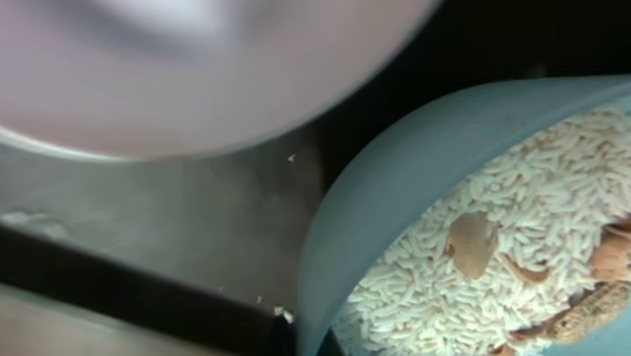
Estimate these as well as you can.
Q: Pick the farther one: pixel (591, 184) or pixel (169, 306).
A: Looks like pixel (169, 306).
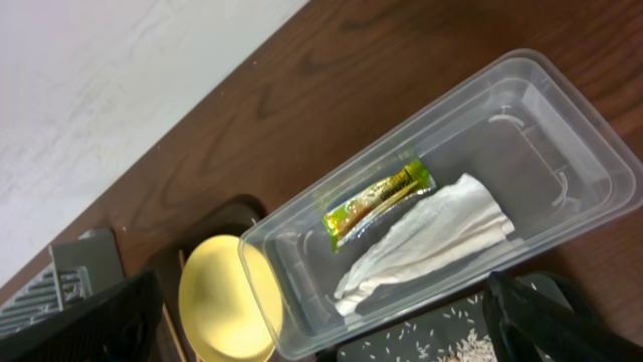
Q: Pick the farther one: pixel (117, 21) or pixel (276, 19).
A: Looks like pixel (276, 19).
